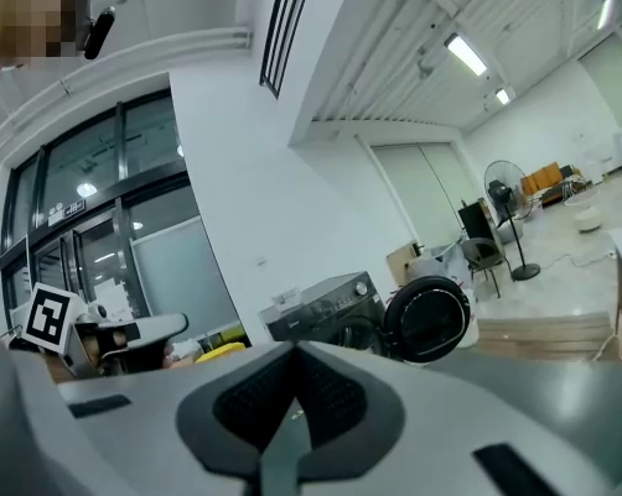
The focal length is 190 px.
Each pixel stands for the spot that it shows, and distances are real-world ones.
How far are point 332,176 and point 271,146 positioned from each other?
76.6cm

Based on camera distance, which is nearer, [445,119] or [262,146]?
[262,146]

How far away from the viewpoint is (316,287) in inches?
46.52

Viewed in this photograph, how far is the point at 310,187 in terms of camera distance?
193.9cm

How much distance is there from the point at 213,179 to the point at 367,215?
1691 millimetres

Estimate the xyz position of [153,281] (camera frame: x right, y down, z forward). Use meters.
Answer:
(-1.570, 0.331, 1.475)

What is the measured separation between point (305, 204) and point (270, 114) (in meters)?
1.32

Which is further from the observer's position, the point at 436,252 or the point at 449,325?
the point at 436,252

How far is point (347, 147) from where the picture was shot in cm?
230.2

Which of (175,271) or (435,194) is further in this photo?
(435,194)

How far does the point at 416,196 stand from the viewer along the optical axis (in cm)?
284.8

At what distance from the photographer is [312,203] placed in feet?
6.23

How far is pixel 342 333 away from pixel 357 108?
266.6cm

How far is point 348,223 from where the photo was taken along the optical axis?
199.4 centimetres

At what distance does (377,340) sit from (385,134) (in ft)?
9.89

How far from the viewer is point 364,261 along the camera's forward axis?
195.5 cm

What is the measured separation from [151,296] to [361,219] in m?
2.36

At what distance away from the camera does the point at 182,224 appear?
168.6 cm

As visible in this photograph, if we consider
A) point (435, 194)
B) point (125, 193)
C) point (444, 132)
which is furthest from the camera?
point (444, 132)

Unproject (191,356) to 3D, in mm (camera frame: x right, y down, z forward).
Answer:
(-897, 833, 1124)

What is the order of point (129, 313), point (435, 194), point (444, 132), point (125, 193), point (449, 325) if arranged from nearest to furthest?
point (449, 325) → point (129, 313) → point (125, 193) → point (435, 194) → point (444, 132)

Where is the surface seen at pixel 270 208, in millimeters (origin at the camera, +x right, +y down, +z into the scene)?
(-383, -383, 1736)

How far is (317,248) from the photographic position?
5.917 ft
